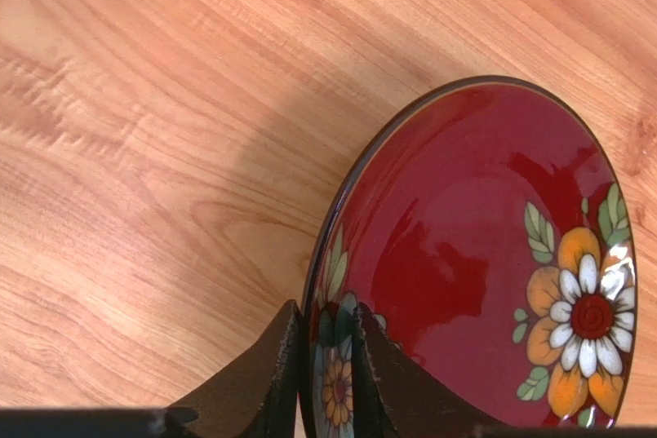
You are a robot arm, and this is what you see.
L/R of the red plate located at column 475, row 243 w.r.t. gripper: Right
